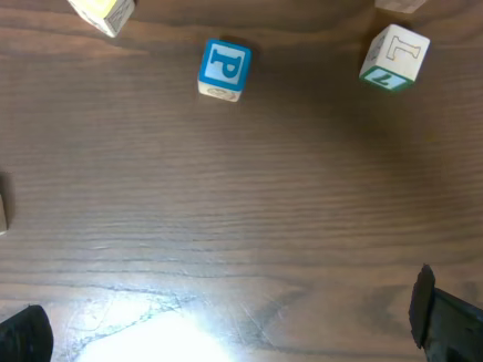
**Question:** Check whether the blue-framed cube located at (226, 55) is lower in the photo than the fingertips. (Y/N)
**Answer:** N

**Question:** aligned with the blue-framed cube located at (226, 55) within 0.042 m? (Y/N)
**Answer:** N

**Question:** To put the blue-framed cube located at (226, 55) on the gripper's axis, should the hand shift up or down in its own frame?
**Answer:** up

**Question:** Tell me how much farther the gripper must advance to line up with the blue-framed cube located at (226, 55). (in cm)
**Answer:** 18.2 cm

